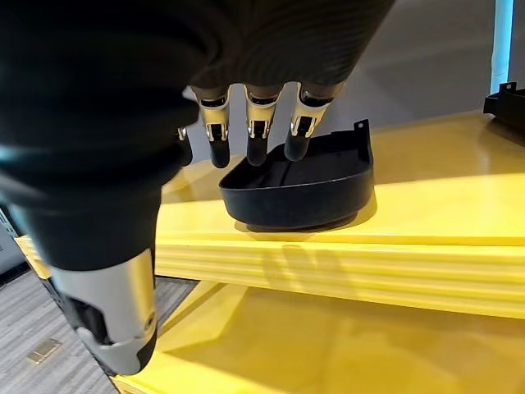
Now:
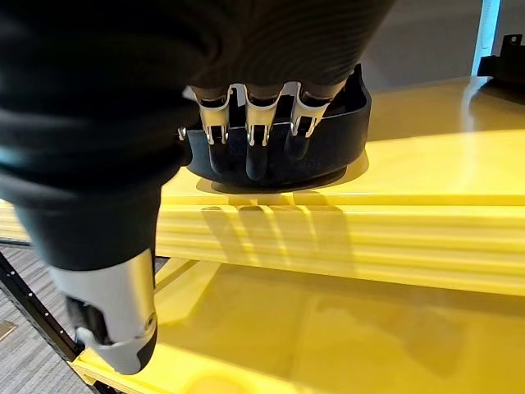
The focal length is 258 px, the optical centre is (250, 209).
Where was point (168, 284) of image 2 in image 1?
[199, 305]
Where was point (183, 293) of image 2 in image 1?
[213, 314]
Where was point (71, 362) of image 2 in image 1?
[114, 377]
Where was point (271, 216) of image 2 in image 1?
[287, 249]
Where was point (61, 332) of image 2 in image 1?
hidden
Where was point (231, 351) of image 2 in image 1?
[259, 371]
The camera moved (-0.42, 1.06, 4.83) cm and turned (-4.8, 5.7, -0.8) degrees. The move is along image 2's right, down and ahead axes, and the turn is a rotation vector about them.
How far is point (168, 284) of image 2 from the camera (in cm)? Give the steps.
Same point in image 1: (199, 305)
Lens distortion: small
Without the rotation = (199, 305) rotated by (4.8, -5.7, 0.8) degrees = (172, 282)
Parallax in x = 172 - 168 = 4 px, too small to triangulate
Depth by eye ≈ 61.8 cm
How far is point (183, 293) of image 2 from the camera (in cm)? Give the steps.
Same point in image 1: (213, 314)
Lens distortion: small
Without the rotation = (213, 314) rotated by (4.8, -5.7, 0.8) degrees = (187, 291)
Parallax in x = 187 - 183 = 4 px, too small to triangulate
Depth by eye ≈ 58.3 cm
